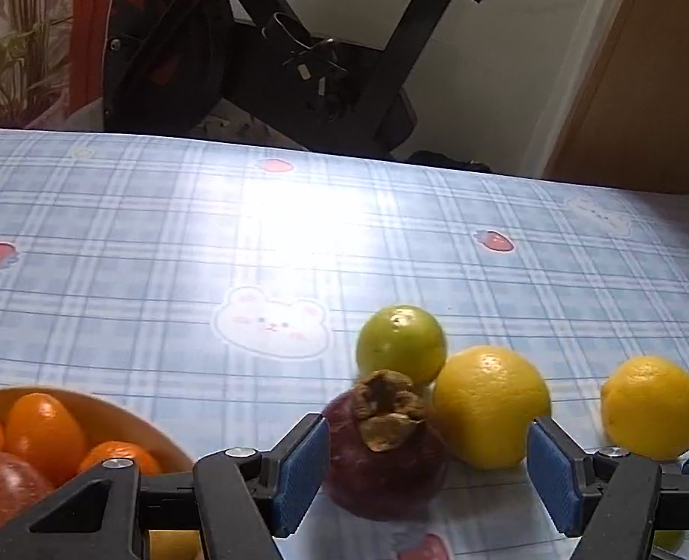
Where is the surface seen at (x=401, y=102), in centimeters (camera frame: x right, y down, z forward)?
(10.2, -33.5, 102.1)

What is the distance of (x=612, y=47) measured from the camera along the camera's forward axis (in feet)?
1.72

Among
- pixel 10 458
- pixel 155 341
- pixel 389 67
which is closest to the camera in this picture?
pixel 10 458

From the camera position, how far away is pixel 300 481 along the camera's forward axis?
0.11 metres

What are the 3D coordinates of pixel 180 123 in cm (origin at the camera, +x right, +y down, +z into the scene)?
(-36.3, -33.9, 115.8)

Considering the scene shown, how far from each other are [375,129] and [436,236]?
678 millimetres

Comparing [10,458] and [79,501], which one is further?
[10,458]

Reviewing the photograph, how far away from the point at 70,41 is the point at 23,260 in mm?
779

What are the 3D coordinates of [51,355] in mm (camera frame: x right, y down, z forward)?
(-159, 39, 270)

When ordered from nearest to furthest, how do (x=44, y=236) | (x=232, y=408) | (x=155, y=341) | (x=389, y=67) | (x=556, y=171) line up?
(x=232, y=408) < (x=155, y=341) < (x=44, y=236) < (x=556, y=171) < (x=389, y=67)

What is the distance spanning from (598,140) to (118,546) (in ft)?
2.13

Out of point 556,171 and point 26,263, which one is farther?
point 556,171

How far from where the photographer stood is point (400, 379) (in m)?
0.23

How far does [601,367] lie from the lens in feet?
1.08

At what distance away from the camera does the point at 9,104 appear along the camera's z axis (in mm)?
809

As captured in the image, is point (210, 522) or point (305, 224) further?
point (305, 224)

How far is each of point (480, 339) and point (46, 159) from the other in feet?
1.16

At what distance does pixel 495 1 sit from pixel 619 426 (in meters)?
1.07

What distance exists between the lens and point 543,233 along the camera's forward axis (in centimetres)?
42.9

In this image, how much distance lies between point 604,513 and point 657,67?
0.60m

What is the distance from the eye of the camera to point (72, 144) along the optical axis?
0.42 meters

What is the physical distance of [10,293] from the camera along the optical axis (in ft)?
0.96

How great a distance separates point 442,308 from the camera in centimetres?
34.7
